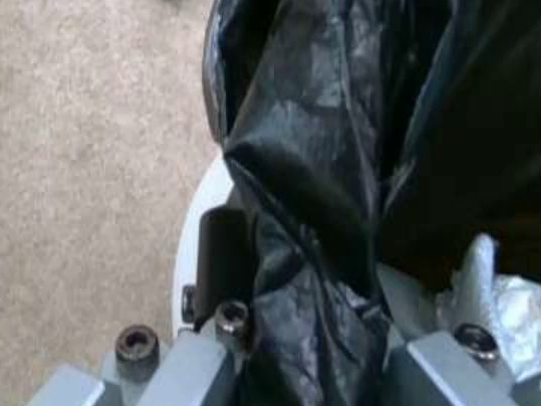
What depth does the camera see point <137, 206> at? Tell me briefly.
Answer: Estimated at 43.9 cm.
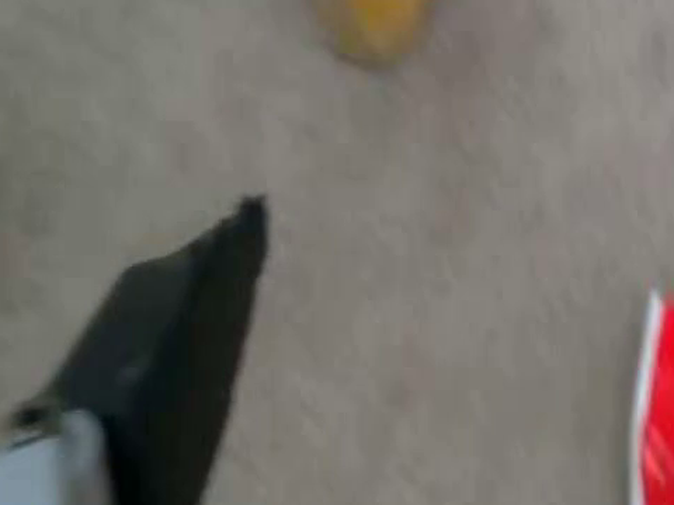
What depth does the camera see point <625, 443> at? Tell me briefly.
Answer: Estimated at 41.9 cm.
